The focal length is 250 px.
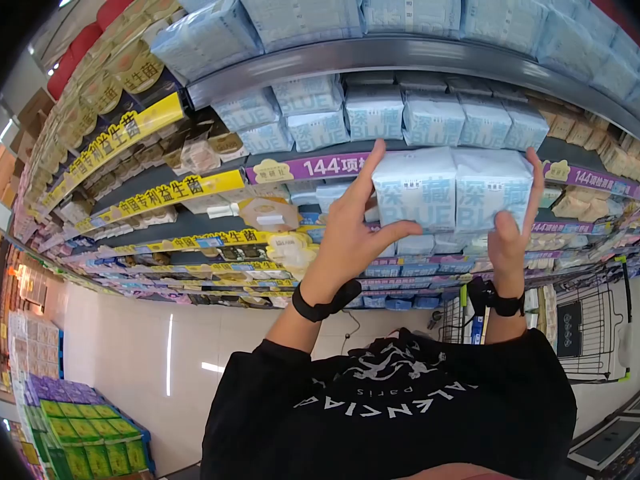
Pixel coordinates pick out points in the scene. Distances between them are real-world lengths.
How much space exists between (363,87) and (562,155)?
502 millimetres

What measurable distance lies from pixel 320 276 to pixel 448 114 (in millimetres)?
300

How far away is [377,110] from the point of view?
12.87 inches

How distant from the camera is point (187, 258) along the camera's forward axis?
3.479ft

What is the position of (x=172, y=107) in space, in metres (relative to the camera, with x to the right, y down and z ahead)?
(-0.210, -0.187, 0.262)

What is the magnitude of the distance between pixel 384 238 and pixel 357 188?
6.1 centimetres

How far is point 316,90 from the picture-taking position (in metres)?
0.291

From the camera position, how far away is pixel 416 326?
1.549 meters

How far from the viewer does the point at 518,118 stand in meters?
0.272

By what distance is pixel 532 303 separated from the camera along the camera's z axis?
0.809 meters

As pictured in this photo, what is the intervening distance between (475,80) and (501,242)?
344 millimetres

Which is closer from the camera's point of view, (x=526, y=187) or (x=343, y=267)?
(x=526, y=187)

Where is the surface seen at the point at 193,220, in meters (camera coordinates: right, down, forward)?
(-0.463, -0.075, 0.811)

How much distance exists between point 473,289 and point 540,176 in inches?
8.10

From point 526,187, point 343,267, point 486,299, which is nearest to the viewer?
point 526,187

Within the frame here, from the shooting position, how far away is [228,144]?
0.408 metres

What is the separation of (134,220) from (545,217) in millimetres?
1442

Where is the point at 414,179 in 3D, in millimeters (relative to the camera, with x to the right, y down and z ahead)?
(88, -59, 216)

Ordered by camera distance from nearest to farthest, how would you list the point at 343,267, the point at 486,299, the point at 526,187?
the point at 526,187, the point at 343,267, the point at 486,299

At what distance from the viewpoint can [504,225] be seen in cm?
19.9

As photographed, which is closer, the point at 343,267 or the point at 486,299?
the point at 343,267

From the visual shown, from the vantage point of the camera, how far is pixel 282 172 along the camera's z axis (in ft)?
1.399
